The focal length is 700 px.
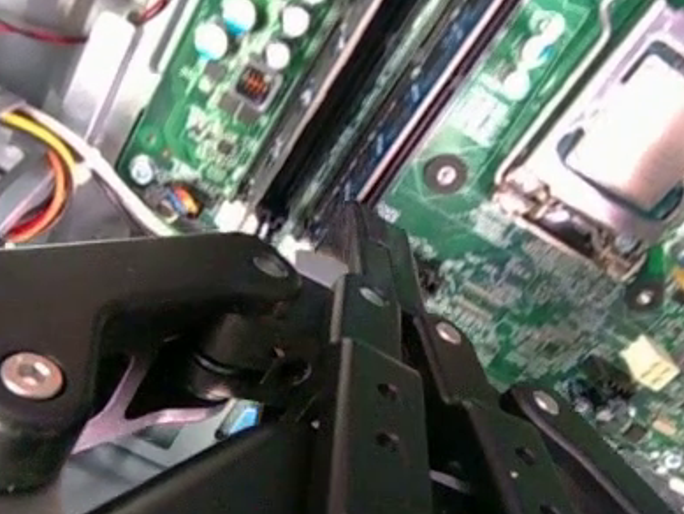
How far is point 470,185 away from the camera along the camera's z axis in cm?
20.1

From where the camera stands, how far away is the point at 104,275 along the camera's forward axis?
3.69 inches

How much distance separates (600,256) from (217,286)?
0.139 meters

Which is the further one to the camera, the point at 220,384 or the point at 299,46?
the point at 299,46

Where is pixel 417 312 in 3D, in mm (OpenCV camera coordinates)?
(14, 11, 135)

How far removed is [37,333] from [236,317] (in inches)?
1.42

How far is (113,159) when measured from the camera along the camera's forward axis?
0.202 metres

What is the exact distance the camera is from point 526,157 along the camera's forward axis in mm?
194

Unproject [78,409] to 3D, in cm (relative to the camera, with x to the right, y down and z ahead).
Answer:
(-2.8, 1.6, 7.2)

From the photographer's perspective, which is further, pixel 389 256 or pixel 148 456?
pixel 148 456

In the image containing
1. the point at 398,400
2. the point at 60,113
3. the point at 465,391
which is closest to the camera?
the point at 398,400

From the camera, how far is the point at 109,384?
98mm

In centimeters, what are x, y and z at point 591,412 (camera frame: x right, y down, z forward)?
(8.4, 5.3, 23.6)

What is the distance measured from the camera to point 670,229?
0.202 meters

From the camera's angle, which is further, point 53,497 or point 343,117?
point 343,117

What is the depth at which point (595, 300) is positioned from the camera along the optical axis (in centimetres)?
21.9

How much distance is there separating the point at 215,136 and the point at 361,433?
0.130 metres

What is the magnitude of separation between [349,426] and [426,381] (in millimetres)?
36

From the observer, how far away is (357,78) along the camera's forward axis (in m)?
0.182

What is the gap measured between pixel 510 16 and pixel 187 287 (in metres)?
0.119

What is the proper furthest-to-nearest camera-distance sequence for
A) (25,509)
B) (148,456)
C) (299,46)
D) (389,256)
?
1. (148,456)
2. (299,46)
3. (389,256)
4. (25,509)

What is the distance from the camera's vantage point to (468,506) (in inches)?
3.60
